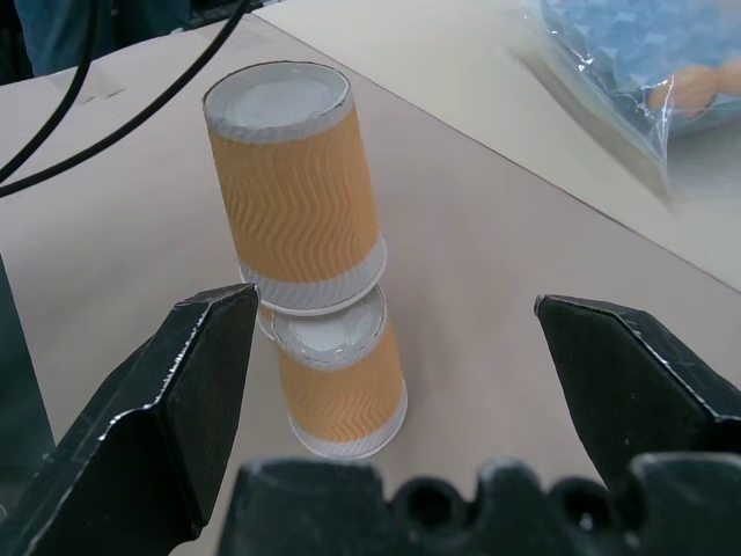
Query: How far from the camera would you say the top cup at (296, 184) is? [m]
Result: about 0.148 meters
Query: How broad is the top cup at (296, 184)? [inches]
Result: about 2.1 inches
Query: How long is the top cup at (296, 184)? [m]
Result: about 0.094 meters
